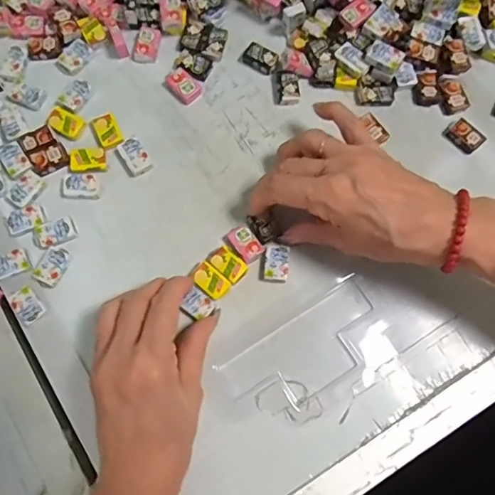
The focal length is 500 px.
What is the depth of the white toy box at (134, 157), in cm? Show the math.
Opposite edges: (125, 139), (144, 173)
Actual size ≈ 2.9 cm
Size in the image = √((144 - 125)² + (173 - 139)²) = 39 px
Depth = focal length · actual size / size in the image = 500 · 2.9 / 39 = 37.2 cm
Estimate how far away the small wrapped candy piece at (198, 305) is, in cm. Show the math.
Opposite edges: (185, 294), (210, 314)
Actual size ≈ 2.2 cm
Size in the image = √((210 - 185)² + (314 - 294)²) = 32 px
Depth = focal length · actual size / size in the image = 500 · 2.2 / 32 = 34.4 cm
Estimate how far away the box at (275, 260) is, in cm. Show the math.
Opposite edges: (275, 242), (275, 282)
Actual size ≈ 2.8 cm
Size in the image = 282 - 242 = 40 px
Depth = focal length · actual size / size in the image = 500 · 2.8 / 40 = 35.0 cm
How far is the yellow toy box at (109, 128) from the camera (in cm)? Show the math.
Opposite edges: (100, 115), (114, 147)
Actual size ≈ 2.6 cm
Size in the image = √((114 - 100)² + (147 - 115)²) = 35 px
Depth = focal length · actual size / size in the image = 500 · 2.6 / 35 = 37.1 cm
